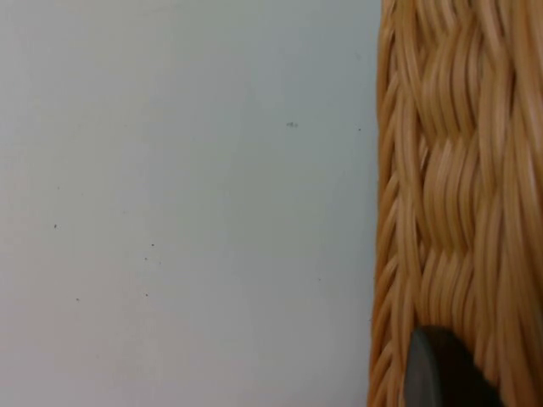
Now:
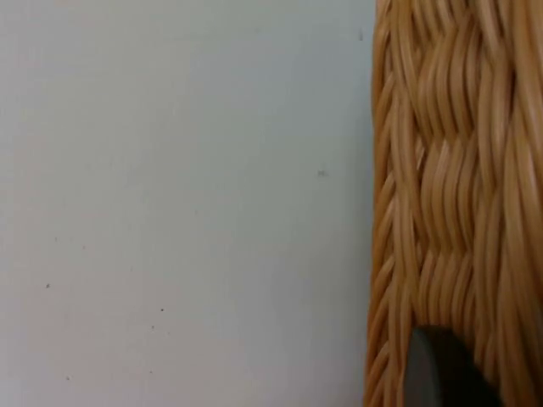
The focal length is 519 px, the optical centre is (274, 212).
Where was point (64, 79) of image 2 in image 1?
[49, 52]
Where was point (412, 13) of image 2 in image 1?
moved
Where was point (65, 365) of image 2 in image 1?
[72, 289]
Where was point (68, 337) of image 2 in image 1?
[72, 268]
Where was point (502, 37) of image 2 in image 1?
moved
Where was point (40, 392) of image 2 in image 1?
[52, 311]
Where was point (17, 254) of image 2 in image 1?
[23, 201]
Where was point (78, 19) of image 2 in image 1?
[57, 0]
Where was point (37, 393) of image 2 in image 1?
[50, 312]
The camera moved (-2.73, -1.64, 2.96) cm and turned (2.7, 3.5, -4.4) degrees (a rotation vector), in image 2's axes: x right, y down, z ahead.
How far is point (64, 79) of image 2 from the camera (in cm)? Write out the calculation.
Same point in image 1: (49, 52)
Lens distortion: small
Corrected for the turn = (49, 52) rotated by (-2.7, -3.5, 4.4) degrees = (26, 56)
Parallax in x = 26 - 64 = -38 px
Pixels from centre = 26 - 274 = -248 px
Depth = (focal length * move right - pixels from centre * move ahead) / parallax = (519 * (-2.73) - (-248) * 2.96) / (-38) = (-1416.87 - (-734.08)) / (-38) = -682.79 / (-38) = 18.0 cm
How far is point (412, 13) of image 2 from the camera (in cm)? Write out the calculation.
Same point in image 1: it moved, so can't triangulate
Depth by eye: about 14.0 cm
